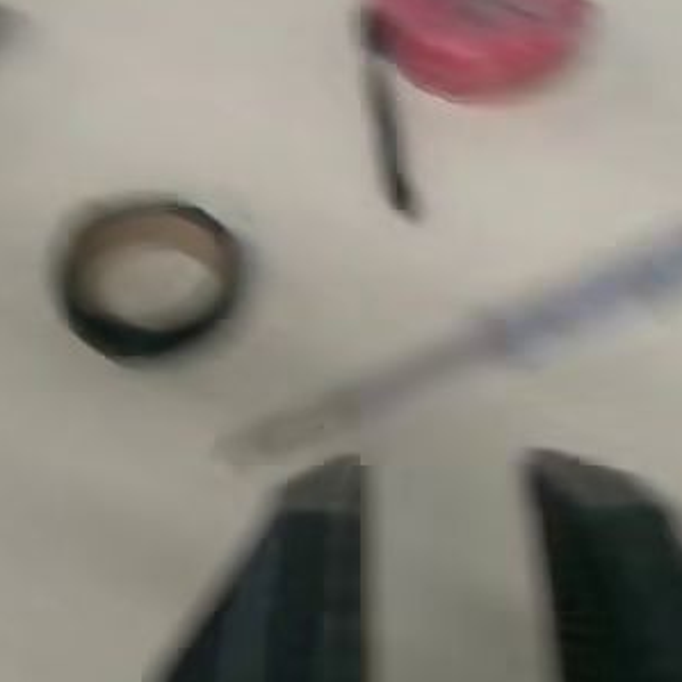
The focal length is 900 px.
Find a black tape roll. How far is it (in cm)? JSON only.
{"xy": [169, 224], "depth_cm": 23.1}
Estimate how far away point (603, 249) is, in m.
0.230
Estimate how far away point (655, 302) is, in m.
0.219
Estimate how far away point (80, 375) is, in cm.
20.8
